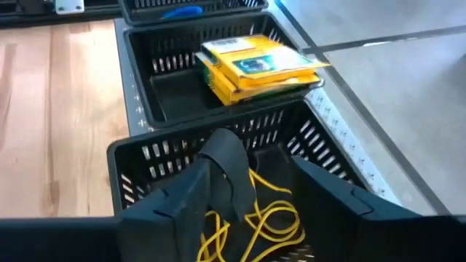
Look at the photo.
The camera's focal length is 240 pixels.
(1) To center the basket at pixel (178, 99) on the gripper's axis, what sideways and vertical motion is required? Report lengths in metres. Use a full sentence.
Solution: Pointing the fingers straight at the basket at pixel (178, 99) calls for a shift of 0.06 m to the left and 0.00 m up.
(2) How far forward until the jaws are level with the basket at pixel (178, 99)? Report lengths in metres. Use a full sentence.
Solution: The forward offset of the basket at pixel (178, 99) from the gripper's fingertips along the tool axis is 0.14 m.
